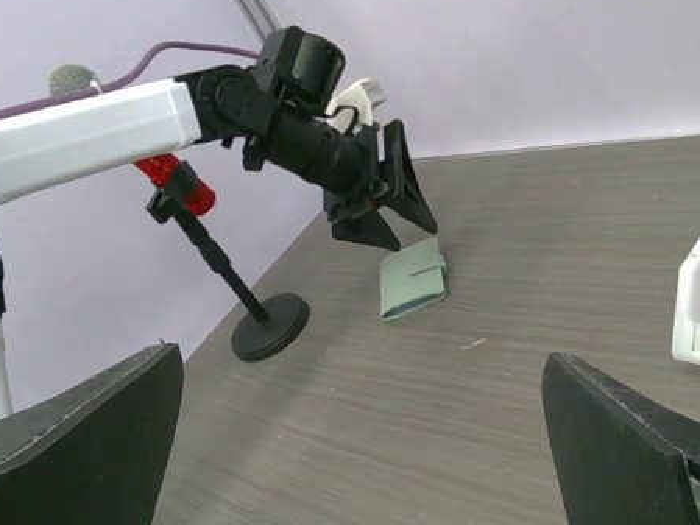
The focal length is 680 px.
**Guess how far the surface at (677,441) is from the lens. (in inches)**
About 3.5 in

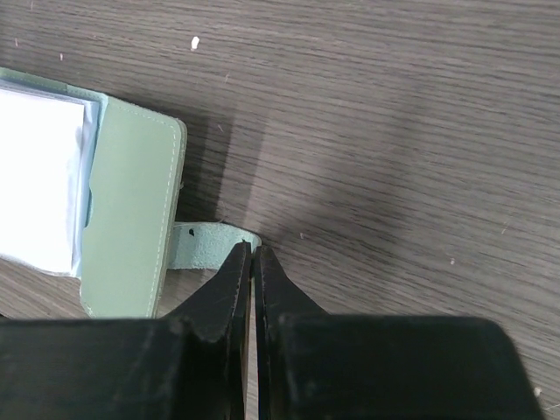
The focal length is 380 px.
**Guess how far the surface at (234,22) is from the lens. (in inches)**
About 6.0 in

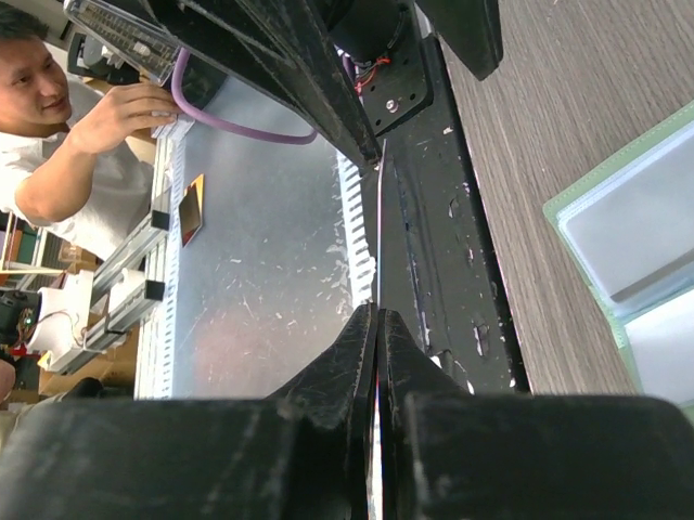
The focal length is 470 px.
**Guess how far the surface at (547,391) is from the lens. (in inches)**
About 10.2 in

